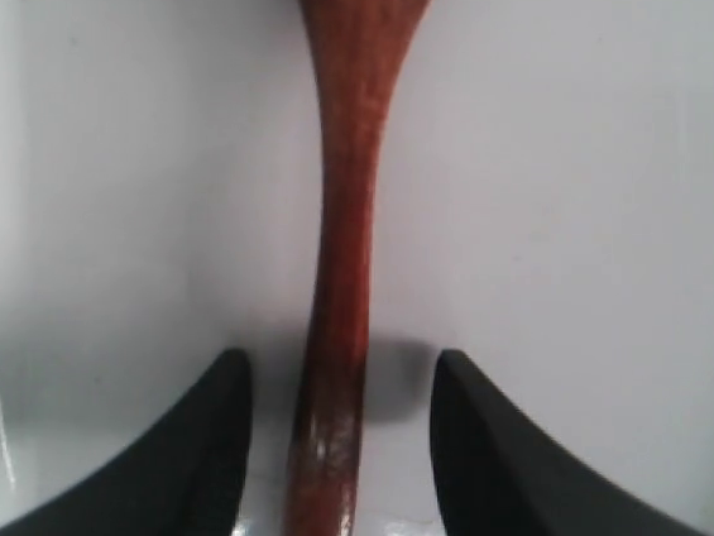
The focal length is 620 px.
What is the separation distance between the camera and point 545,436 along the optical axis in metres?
0.090

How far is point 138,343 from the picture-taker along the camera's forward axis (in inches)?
4.65

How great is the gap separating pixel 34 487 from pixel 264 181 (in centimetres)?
8.1

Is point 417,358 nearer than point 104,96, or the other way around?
point 104,96

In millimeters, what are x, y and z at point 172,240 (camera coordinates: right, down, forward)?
(-33, -5, 110)

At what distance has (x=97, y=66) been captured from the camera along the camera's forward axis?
0.097 metres

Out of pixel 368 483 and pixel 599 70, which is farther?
pixel 368 483

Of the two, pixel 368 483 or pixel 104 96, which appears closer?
pixel 104 96

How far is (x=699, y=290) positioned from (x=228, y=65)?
0.324 feet

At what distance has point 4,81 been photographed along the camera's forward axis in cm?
9.6

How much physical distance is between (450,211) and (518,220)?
13 millimetres

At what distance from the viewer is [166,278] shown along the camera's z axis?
11.3cm

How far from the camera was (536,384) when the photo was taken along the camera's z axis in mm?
131

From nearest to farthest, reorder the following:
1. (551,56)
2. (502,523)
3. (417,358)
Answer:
(502,523)
(551,56)
(417,358)

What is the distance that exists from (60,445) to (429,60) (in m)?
0.102

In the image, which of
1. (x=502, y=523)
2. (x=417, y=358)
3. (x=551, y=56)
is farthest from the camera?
(x=417, y=358)

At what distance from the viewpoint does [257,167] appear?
0.348 feet

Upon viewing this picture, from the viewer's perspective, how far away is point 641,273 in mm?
122

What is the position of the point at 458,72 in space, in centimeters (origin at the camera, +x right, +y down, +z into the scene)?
(1.7, -3.2, 10.2)

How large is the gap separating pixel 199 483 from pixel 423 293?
0.056m

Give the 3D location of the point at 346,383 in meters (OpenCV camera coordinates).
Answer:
(-0.002, 0.020, 0.110)

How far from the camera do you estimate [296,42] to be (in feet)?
0.321

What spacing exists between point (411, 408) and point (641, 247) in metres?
0.055
